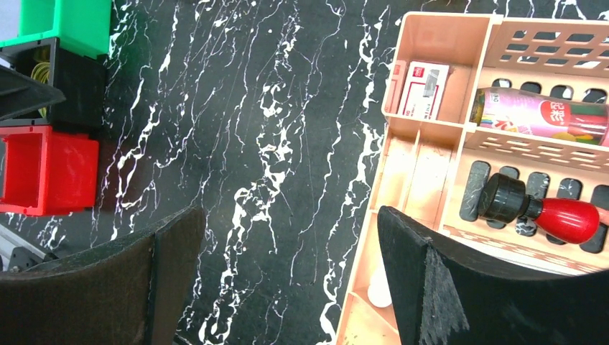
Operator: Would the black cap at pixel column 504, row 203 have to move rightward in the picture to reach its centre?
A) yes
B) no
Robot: B
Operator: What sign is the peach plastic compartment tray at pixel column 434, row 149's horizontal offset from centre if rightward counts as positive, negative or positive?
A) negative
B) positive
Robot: B
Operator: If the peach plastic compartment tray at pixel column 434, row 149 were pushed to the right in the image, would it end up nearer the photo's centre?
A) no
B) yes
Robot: A
